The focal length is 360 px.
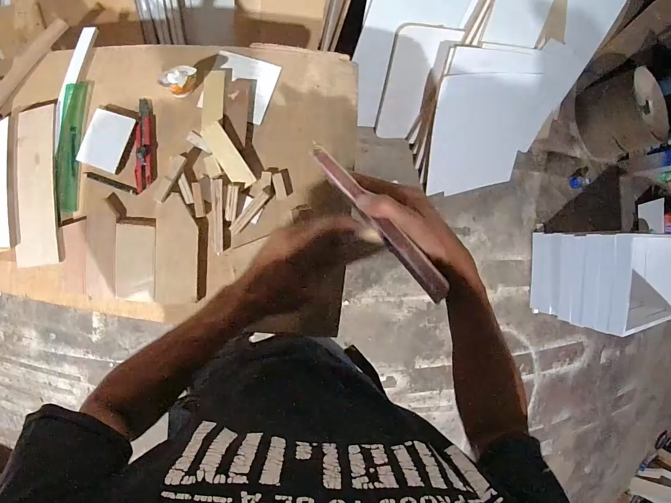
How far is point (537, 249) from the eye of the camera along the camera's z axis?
61.13 inches

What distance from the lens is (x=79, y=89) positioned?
52.5 centimetres

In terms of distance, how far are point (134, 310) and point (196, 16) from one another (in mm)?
1048

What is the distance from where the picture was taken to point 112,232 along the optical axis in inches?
21.64

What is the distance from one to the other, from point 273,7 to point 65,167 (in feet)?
2.780

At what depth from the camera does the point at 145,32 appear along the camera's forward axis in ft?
3.275

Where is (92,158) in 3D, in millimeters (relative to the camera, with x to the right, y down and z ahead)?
(-429, -165, 527)

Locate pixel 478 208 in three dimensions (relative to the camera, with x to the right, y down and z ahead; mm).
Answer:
(664, -189, 1576)

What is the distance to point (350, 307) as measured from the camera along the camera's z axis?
1505 millimetres

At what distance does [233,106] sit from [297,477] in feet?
1.894

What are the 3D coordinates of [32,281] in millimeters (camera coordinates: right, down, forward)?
(-591, 71, 530)

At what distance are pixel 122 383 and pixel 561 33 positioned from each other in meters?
1.657

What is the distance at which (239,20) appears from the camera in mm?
1034

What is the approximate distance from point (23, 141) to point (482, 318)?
0.809 meters

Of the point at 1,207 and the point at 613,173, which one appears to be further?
the point at 613,173

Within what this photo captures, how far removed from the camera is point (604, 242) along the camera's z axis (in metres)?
1.110

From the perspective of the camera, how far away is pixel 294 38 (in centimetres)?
108.5

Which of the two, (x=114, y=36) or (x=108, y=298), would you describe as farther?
(x=114, y=36)

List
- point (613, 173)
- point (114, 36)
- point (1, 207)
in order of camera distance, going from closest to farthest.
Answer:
1. point (1, 207)
2. point (114, 36)
3. point (613, 173)

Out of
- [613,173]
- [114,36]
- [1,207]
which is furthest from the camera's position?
[613,173]

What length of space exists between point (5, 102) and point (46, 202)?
27.8 centimetres

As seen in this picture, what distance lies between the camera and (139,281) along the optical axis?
565 millimetres
